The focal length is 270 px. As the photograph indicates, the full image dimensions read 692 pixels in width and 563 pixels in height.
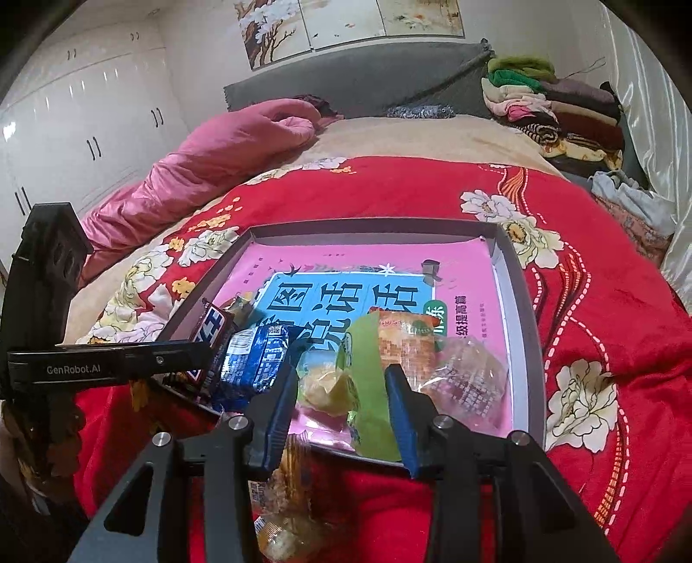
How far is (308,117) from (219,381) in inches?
54.39

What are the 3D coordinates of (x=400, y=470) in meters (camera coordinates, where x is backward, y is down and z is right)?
(-0.117, 0.087, 0.030)

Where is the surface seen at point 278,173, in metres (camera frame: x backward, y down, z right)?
(-0.594, -0.322, -0.162)

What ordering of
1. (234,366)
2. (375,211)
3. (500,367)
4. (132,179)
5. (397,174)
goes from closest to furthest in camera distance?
1. (500,367)
2. (234,366)
3. (375,211)
4. (397,174)
5. (132,179)

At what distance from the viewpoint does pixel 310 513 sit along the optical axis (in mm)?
108

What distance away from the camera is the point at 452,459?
5.8cm

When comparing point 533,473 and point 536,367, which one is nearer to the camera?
point 533,473

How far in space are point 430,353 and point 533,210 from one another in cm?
33.4

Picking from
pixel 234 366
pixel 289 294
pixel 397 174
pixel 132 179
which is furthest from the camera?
pixel 132 179

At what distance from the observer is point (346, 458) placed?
121 millimetres

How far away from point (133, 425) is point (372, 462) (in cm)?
21.7

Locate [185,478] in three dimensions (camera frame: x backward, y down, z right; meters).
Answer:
(-0.056, 0.052, -0.047)

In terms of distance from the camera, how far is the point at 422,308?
21.2 centimetres

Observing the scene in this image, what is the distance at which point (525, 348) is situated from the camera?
0.487 feet

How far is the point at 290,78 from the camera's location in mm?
1505

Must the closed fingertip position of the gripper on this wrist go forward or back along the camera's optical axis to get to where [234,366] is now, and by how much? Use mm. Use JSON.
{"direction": "forward", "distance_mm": 50}

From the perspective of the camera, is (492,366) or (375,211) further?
(375,211)

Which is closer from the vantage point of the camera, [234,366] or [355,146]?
[234,366]

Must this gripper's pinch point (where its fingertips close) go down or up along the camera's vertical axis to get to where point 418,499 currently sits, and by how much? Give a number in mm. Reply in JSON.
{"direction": "down", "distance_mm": 68}

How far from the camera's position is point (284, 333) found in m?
0.189

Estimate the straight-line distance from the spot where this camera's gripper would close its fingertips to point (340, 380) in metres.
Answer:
0.012

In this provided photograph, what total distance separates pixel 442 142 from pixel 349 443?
2.776 feet

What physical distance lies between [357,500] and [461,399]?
80 mm

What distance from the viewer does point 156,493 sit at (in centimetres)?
4.1

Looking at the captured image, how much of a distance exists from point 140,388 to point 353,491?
0.673 ft

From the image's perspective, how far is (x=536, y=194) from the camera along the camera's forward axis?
33.9cm

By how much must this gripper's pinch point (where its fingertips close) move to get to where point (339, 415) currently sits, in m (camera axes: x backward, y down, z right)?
(-0.019, 0.030, -0.003)
